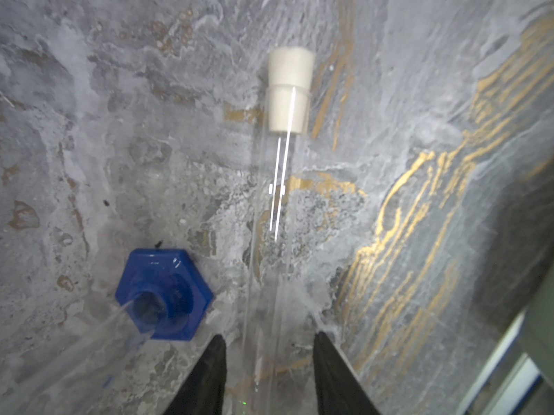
Does the spot at 323,321 fall at a range of less than 15 centimeters from the camera?

yes

Give me the depth of the spot at 11,25. A rough figure will do.

Measured from the camera, the spot at 11,25 is 9 centimeters away.

which one closer to camera, the spot at 98,224 or the spot at 515,73?

Of the spot at 98,224 and the spot at 515,73, the lower depth value goes to the spot at 515,73.

What distance separates the spot at 373,398 from the camera? A rough figure will do.

The scene depth at the spot at 373,398 is 10 centimeters.

What depth would a depth sensor at the camera report for the spot at 226,31? A rough figure will do.

The estimated depth of the spot at 226,31 from the camera is 8 centimeters.

